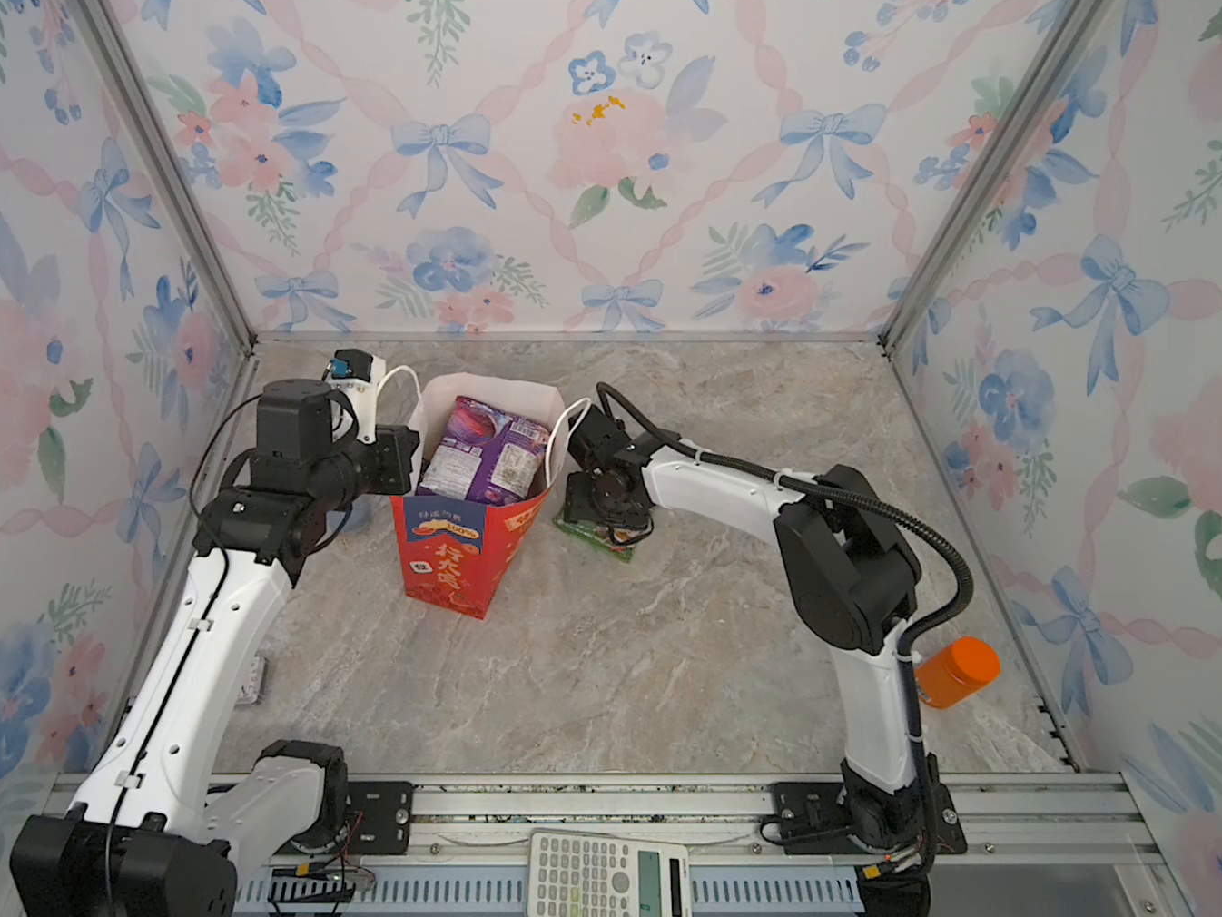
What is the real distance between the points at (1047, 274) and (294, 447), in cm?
98.9
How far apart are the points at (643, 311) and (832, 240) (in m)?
0.330
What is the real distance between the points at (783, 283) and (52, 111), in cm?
107.5
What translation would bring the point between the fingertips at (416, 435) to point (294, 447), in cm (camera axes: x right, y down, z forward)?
-6.4, 0.1, -21.6
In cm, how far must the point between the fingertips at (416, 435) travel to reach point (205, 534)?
29.3
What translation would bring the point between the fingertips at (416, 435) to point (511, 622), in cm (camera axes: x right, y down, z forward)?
10.5, 25.4, 13.0
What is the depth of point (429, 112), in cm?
95.2
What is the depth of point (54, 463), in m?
0.764
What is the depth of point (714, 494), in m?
0.640
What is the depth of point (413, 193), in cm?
104.6
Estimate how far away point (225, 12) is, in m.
0.847
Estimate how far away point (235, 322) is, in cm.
120.6
